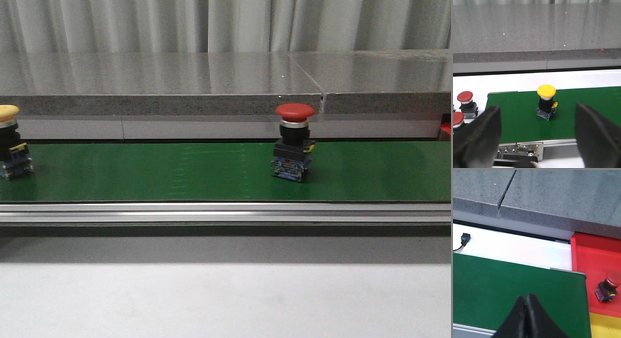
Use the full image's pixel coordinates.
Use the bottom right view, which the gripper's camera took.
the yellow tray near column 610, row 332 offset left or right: right by 17 cm
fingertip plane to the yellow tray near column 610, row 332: 22 cm
